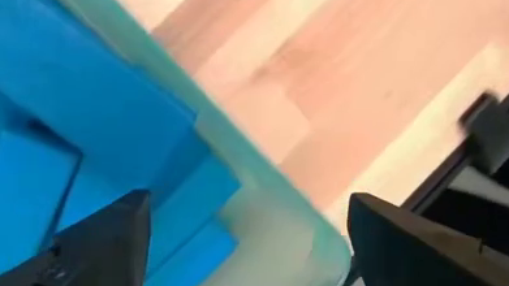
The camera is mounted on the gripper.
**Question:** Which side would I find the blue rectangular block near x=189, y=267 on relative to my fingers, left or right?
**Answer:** The answer is left.

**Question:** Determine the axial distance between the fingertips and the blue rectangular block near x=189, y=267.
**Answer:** Looks like 0.069 m.

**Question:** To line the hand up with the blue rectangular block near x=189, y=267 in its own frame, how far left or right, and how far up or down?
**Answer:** You'd move 0.020 m left and 0.067 m down.

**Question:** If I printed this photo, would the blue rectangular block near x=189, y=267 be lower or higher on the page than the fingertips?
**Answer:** In the photo, the blue rectangular block near x=189, y=267 appears lower than the fingertips.

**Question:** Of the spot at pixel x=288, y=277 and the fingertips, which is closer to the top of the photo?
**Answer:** The fingertips are closer to the top edge than the spot at pixel x=288, y=277.

